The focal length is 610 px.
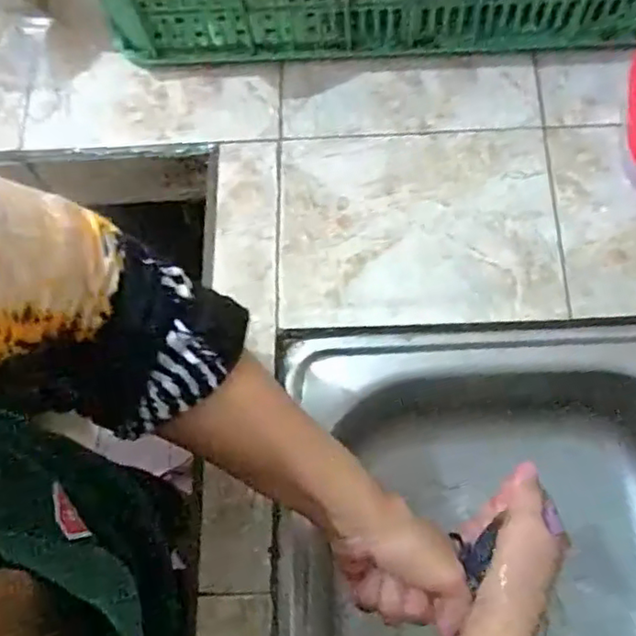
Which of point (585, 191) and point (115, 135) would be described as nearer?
point (585, 191)

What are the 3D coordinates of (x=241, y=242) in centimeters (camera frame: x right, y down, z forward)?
(-6.7, -6.7, 55.2)

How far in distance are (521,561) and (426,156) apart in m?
0.36

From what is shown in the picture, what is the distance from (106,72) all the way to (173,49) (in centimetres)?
7.3

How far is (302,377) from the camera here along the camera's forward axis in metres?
0.53

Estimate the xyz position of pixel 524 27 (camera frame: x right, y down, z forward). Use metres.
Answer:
(0.200, -0.279, 0.587)

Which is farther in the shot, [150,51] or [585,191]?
[150,51]

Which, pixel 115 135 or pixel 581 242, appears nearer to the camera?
pixel 581 242

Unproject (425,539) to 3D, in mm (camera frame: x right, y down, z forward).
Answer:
(70, 144, 383)

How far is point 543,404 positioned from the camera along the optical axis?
55.1 cm

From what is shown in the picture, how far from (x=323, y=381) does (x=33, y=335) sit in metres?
0.27

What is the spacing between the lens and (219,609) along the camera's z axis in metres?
0.44

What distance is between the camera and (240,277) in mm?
544

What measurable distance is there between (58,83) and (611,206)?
53.7 cm

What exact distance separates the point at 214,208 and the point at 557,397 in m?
0.36

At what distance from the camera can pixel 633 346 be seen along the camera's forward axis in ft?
1.66

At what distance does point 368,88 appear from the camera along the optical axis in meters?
0.60

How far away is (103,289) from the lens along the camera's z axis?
31.8cm

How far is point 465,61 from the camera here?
1.970ft

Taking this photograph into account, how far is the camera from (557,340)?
518 mm

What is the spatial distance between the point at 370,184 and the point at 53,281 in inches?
13.11
